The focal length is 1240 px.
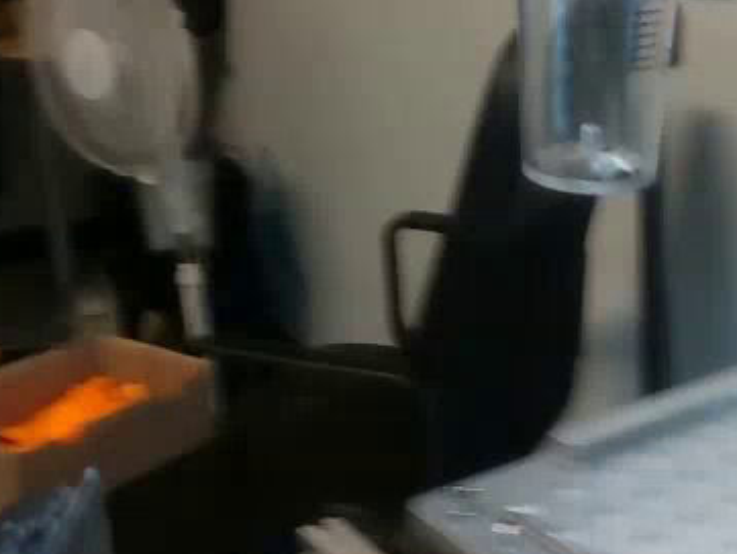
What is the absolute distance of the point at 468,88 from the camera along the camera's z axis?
1737mm

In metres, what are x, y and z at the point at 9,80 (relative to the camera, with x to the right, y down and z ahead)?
(-0.673, -0.371, 2.454)

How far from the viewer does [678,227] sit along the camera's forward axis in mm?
1552

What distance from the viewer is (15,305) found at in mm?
2311

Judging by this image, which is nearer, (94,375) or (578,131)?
(578,131)

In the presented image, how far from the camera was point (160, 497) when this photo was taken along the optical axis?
1.221m

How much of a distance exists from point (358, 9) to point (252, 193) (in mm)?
491

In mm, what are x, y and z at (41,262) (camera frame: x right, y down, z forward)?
(-600, -26, 2395)

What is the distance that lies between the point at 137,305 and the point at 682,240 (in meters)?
1.096

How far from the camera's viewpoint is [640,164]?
350mm

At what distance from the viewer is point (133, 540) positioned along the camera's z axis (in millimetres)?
1145

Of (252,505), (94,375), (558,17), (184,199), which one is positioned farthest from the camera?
(184,199)

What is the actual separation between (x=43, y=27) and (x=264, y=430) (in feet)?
2.183

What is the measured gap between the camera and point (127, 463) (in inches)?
48.58

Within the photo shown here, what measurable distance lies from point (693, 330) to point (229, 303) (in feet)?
2.993

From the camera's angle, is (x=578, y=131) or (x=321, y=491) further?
(x=321, y=491)

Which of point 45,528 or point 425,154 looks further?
point 425,154

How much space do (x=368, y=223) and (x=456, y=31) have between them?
406 millimetres

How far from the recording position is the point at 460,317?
1269 millimetres

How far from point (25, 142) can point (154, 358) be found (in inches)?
46.94

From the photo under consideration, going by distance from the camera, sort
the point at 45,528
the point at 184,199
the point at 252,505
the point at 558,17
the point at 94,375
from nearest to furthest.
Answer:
the point at 45,528 < the point at 558,17 < the point at 252,505 < the point at 94,375 < the point at 184,199

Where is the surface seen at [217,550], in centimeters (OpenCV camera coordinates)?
(-13.2, 24.2, 112.3)

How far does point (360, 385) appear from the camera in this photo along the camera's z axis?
1399 mm
